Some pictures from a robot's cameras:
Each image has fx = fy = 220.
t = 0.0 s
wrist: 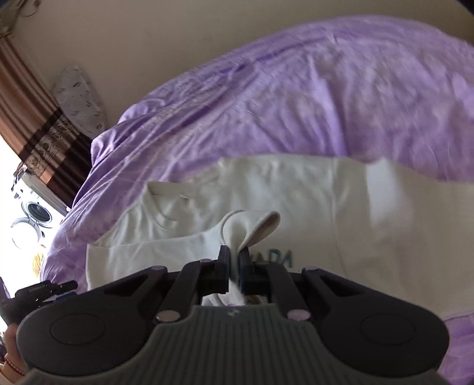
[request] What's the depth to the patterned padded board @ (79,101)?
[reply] Somewhere near 137.0 centimetres.
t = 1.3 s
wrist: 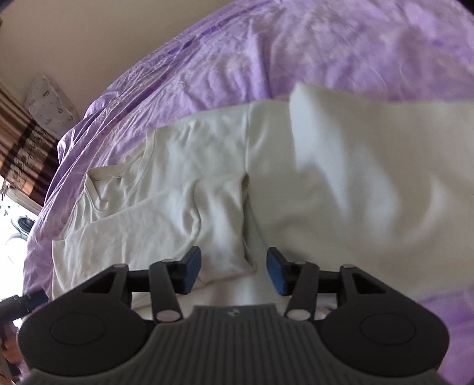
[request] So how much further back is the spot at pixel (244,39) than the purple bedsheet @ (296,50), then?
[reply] My estimate is 13.3 centimetres.
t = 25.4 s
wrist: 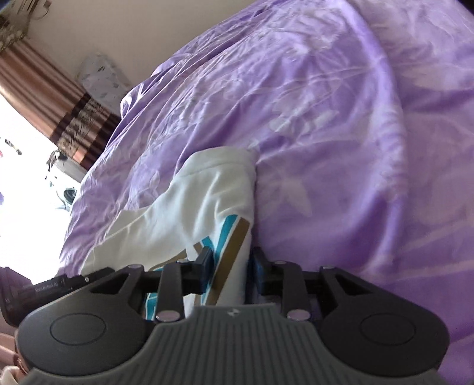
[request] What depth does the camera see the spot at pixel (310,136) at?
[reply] The camera is 17.8 centimetres from the spot at pixel (310,136).
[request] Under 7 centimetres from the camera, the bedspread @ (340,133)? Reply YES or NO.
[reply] NO
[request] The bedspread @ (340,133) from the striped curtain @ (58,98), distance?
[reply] Looks like 195.2 centimetres.
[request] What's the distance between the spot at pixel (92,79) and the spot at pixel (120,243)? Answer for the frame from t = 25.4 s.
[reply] That's roughly 191.3 centimetres.
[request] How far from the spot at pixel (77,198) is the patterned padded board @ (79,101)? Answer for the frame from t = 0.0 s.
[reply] About 135.8 centimetres, straight-line.
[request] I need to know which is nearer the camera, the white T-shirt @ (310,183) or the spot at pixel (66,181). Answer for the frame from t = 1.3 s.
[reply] I'd say the white T-shirt @ (310,183).
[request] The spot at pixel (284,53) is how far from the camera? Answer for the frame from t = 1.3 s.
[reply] It's roughly 26.5 centimetres from the lens.
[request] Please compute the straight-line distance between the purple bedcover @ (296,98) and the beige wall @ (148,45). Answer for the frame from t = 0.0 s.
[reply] My estimate is 147.5 centimetres.
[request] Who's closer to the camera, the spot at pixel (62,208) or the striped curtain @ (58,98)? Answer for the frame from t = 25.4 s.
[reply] Should be the striped curtain @ (58,98).
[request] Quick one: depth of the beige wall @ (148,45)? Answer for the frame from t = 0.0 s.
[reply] About 126.0 centimetres.
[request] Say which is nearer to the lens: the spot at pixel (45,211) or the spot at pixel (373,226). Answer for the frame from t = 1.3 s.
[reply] The spot at pixel (373,226) sits closer.
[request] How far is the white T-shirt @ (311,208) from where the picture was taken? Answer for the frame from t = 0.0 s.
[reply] It's about 26.6 centimetres away.
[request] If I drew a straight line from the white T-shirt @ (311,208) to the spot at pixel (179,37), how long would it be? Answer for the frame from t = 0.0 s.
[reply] Around 160.1 centimetres, point to point.
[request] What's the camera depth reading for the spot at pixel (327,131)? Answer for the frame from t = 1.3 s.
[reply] Looks like 15.5 centimetres.
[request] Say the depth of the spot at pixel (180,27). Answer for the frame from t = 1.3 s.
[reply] Its depth is about 116.0 centimetres.
